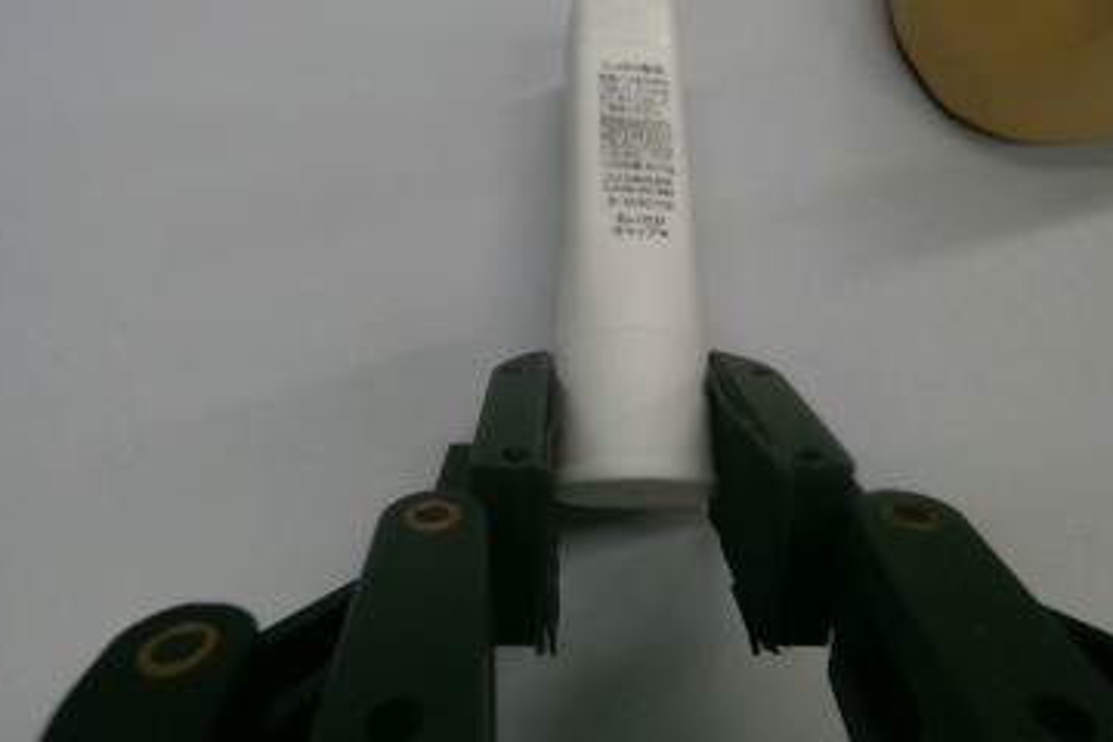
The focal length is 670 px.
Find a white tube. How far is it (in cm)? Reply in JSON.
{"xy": [629, 338], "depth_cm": 8.4}
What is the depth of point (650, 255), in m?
0.09
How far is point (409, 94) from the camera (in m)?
0.14
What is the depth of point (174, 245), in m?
0.12
